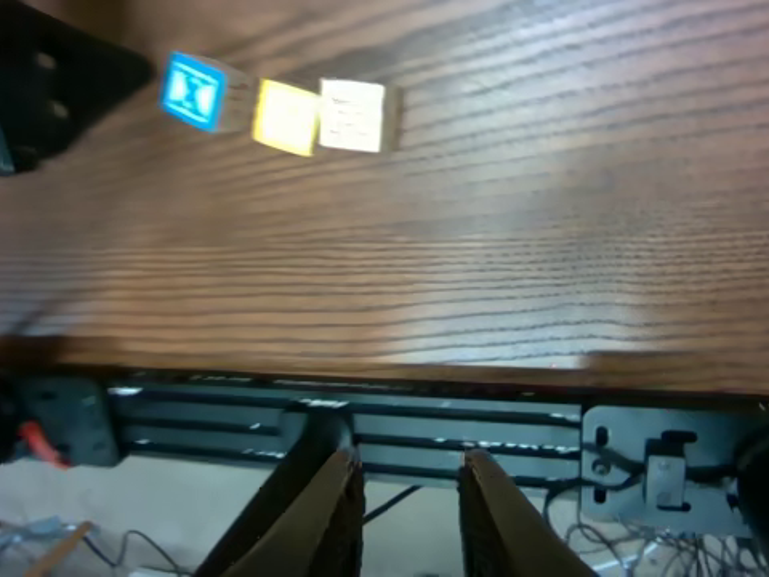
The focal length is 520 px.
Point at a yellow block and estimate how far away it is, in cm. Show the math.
Pixel: (287, 104)
Edge pixels: (279, 148), (293, 87)
Apparent span = √((293 - 279)² + (148 - 87)²) = 63 px
Real span ≈ 2.9 cm
Distance = focal length × real span / apparent span = 520 × 2.9 / 63 = 23.9 cm
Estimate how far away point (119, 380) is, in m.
0.348
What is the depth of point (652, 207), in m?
0.249
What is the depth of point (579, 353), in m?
0.279
